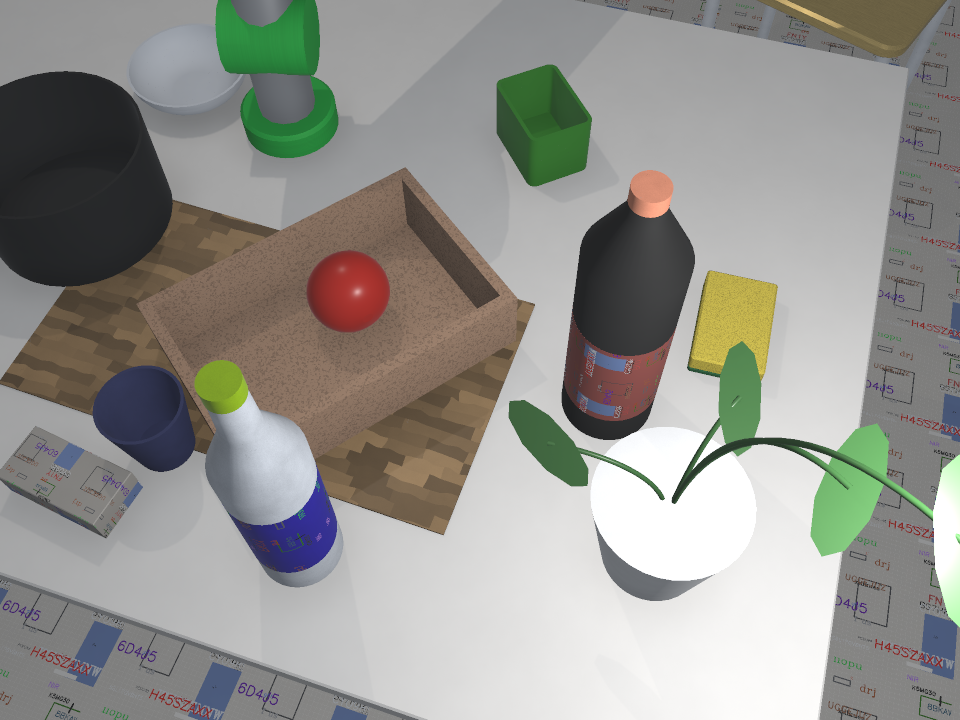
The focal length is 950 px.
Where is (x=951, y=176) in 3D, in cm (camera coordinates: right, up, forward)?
(113.0, 44.0, 228.5)

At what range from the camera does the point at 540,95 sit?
3.603 ft

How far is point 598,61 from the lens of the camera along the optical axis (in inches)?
46.19

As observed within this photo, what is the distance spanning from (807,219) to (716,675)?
1.675ft

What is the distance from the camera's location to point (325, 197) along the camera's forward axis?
106.7 cm

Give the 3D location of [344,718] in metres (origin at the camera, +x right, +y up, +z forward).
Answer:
(-0.237, -0.626, 1.666)

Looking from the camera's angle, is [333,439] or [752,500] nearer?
[752,500]

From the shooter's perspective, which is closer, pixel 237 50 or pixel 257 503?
pixel 257 503

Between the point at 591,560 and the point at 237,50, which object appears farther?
the point at 237,50

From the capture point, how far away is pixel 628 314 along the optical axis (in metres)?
0.72

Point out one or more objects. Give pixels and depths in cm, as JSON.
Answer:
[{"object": "sponge", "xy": [732, 321], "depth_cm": 94.5}, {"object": "box", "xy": [70, 481], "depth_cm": 85.5}]

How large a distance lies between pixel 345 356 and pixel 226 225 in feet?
0.73

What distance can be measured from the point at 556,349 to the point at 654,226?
0.30 meters

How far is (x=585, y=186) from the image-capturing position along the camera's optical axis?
107.0 cm

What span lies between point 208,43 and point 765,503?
842 mm

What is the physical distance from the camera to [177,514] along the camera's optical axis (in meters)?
0.88

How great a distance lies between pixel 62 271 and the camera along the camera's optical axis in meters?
0.98

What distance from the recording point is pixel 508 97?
1.08 metres
